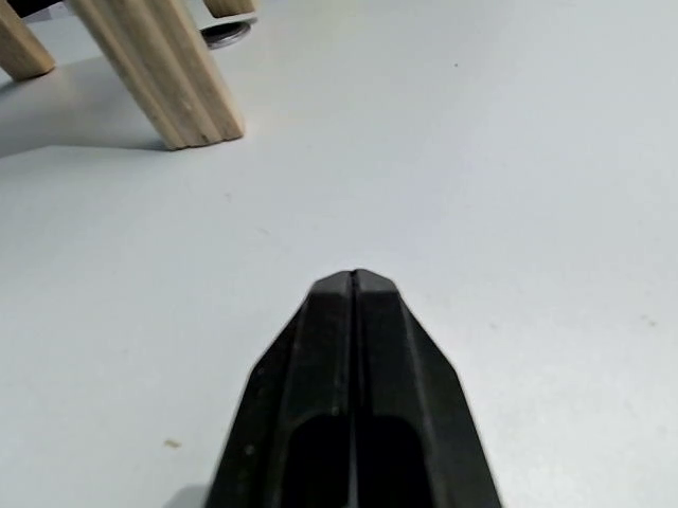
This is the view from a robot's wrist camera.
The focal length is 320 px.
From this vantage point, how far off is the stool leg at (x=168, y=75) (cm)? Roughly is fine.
About 14 cm.

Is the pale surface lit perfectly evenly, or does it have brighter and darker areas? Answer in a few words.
Brighter and darker areas

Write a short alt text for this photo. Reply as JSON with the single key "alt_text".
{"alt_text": "Black gripper fingers pointing across a pale surface toward pieces of wood at the upper left"}

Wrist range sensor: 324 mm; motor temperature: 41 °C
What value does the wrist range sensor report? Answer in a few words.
324 mm

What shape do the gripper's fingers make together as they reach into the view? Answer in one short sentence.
Together they form a tapered wedge that narrows to a blunt tip.

